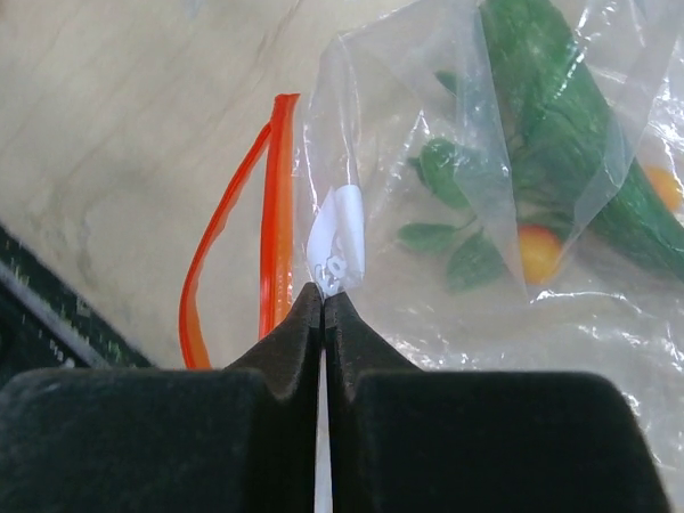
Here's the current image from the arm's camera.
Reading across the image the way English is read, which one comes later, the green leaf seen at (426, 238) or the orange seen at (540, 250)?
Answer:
the orange
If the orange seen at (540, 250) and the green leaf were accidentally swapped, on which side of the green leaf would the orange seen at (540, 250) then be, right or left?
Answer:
left
